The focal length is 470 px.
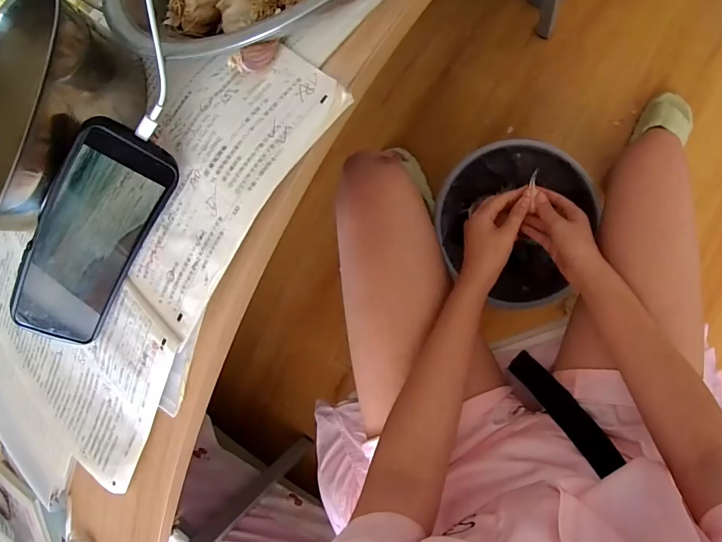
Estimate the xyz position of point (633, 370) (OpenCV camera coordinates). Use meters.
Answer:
(0.244, 0.095, 0.367)

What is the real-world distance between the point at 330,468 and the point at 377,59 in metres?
0.55

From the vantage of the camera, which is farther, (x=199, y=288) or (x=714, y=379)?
(x=714, y=379)

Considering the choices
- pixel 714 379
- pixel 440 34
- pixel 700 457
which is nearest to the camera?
pixel 700 457

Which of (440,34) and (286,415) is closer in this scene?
(440,34)

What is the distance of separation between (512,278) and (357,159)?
359 mm

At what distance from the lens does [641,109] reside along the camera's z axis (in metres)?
0.85

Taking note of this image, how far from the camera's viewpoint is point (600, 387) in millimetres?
429

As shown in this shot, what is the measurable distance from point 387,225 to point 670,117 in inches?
29.13

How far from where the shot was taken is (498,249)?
0.50 metres

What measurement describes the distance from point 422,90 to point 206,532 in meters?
1.00

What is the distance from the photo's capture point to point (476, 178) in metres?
0.76

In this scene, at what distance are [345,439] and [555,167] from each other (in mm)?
521

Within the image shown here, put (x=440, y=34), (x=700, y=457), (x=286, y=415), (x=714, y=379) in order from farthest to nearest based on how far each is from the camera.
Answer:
(x=286, y=415)
(x=440, y=34)
(x=714, y=379)
(x=700, y=457)

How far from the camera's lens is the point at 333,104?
275 mm

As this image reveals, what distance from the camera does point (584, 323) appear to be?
47.3 centimetres

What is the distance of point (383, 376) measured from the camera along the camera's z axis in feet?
1.62

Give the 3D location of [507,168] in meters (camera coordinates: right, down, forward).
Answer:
(0.230, -0.166, 0.707)

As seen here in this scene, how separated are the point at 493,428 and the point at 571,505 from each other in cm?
19.0

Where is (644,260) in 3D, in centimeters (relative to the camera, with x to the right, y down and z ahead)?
(30.3, -1.1, 43.6)

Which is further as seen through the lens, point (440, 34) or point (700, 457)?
point (440, 34)

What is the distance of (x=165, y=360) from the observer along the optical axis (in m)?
0.31

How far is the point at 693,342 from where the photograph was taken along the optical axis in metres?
0.42
